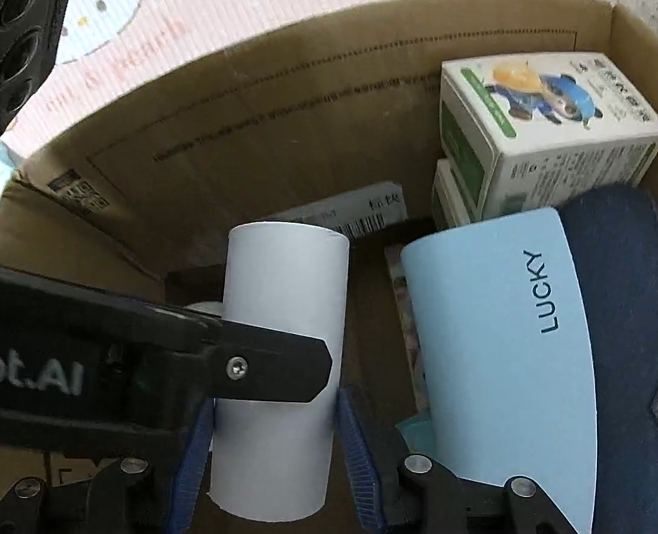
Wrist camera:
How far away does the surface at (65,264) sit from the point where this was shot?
roughly 6.5 in

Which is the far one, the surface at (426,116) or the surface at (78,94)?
the surface at (78,94)

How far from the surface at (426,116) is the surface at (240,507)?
roughly 7.1 in

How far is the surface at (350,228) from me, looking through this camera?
roughly 9.5 in

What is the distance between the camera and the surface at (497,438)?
roughly 4.7 in

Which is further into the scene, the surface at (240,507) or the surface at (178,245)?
the surface at (178,245)

